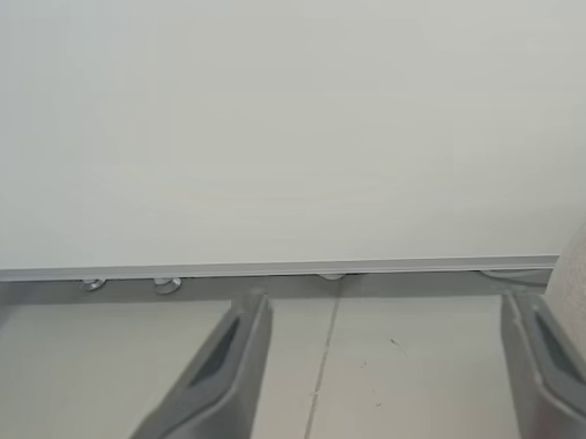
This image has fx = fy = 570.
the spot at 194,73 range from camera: 63.2 cm
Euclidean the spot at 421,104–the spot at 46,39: 39.4 cm
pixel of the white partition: 333,25
